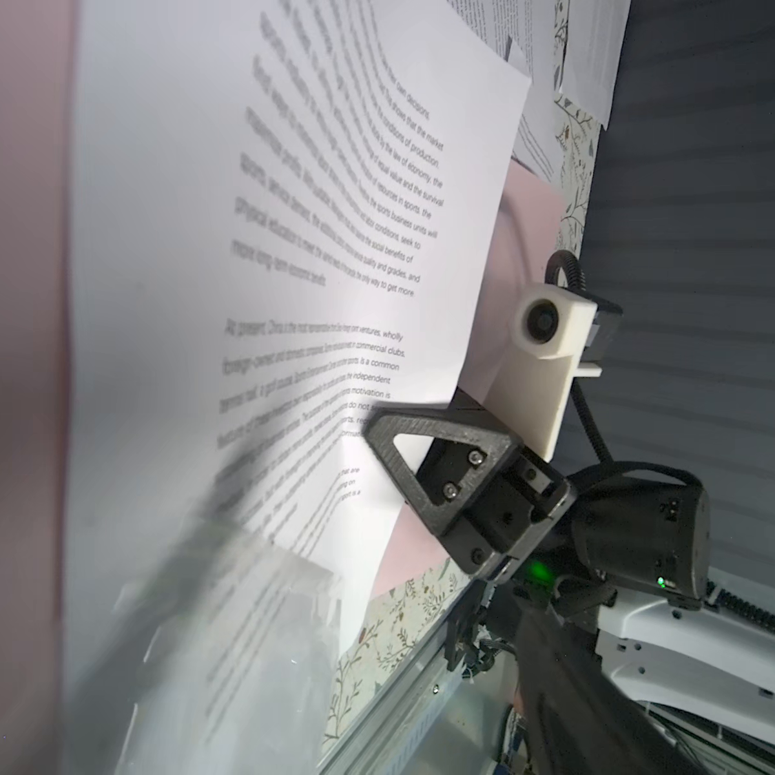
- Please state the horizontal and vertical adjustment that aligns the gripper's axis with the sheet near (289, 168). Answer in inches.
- Shift 0.4 in to the left and 3.4 in up.
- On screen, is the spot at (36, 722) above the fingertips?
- No.
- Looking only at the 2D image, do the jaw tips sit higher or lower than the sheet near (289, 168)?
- In the 2D image, the jaw tips appear lower than the sheet near (289, 168).
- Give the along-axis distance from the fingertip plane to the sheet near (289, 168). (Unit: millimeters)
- Approximately 49 mm.
